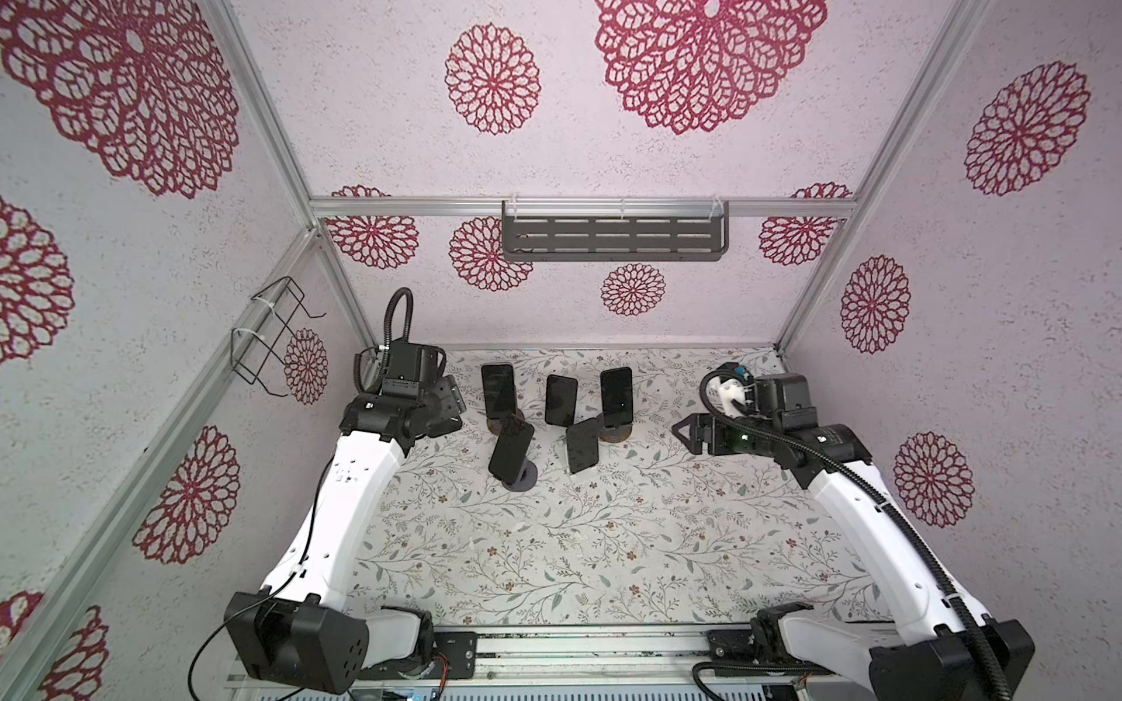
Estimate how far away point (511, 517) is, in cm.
92.3
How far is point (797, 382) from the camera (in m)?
0.577
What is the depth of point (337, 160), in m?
0.886
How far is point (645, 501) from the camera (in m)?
0.943
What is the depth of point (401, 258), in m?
1.061
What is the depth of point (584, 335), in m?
1.262
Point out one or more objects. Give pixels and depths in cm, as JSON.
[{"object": "grey round stand front", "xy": [527, 475], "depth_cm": 98.4}]
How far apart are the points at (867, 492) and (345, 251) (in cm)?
111.5
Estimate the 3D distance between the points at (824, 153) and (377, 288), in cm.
106.7
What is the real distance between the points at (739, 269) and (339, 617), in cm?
108.8
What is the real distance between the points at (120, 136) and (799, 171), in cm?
112.8
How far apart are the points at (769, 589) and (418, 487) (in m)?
0.745
